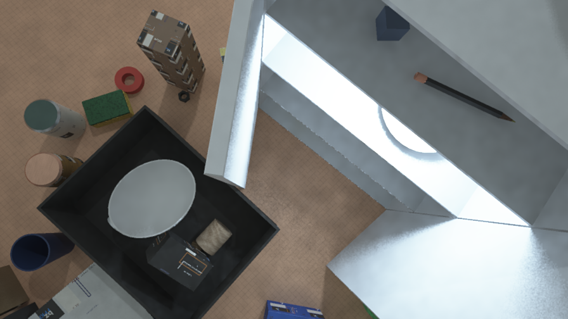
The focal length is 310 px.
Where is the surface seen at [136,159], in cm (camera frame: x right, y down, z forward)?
(-36.7, 0.1, 77.3)

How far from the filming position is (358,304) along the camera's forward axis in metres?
0.791

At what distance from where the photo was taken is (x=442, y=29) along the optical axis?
0.812 ft

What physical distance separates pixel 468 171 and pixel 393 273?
233 mm

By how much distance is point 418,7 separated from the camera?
0.812 feet

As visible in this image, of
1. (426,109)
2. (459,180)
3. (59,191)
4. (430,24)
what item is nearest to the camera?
(430,24)

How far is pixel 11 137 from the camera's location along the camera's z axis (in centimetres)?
75.3

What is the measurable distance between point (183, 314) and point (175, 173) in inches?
12.95

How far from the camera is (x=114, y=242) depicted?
29.42 inches

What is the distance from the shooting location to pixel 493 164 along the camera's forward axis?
1.298 ft

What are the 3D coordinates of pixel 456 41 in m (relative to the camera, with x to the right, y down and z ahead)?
(0.137, -0.094, 0.248)

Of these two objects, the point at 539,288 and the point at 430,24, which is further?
the point at 539,288

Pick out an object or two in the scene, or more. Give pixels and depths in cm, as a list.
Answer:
- can [54,119]: 66.2 cm
- bowl [151,199]: 67.8 cm
- box [172,50]: 59.2 cm
- sponge [108,108]: 74.7 cm

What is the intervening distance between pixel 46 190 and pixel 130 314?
35.9cm

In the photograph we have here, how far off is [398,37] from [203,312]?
616 millimetres

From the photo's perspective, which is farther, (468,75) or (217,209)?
(217,209)

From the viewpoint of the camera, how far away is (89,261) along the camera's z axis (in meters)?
0.740

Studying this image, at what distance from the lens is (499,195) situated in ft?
1.285
